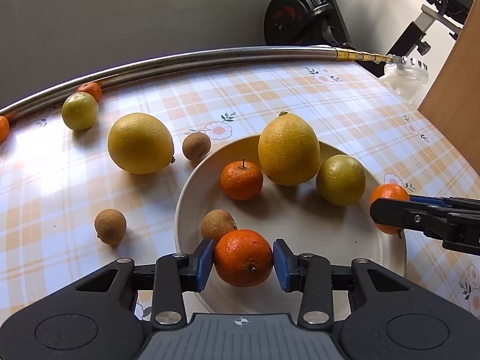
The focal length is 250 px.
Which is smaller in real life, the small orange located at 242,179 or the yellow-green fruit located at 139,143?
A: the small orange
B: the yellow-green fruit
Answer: A
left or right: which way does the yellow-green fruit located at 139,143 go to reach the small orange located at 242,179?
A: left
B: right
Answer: B
